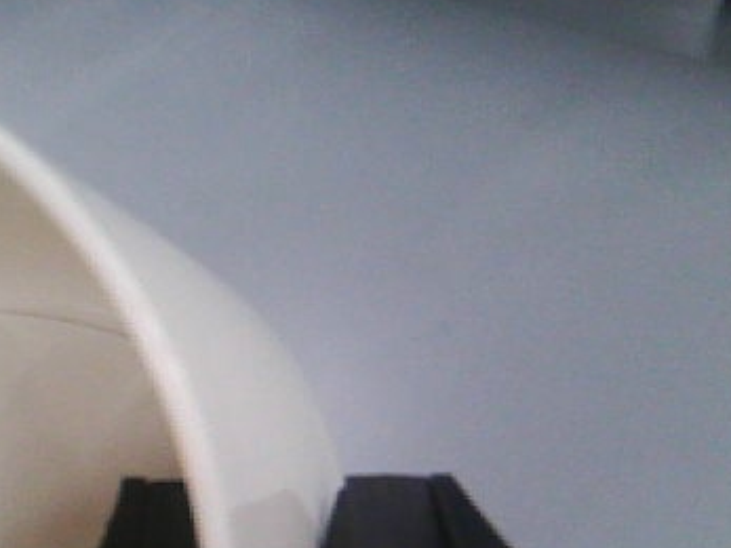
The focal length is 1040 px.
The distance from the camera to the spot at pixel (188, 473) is 0.1 m.
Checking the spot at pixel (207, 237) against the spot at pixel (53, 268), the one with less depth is the spot at pixel (53, 268).
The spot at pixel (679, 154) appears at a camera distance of 1.9 m.
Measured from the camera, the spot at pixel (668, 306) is 1.6 m away.
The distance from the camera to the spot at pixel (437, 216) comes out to 1.8 m.
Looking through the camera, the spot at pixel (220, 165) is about 1.9 m away.
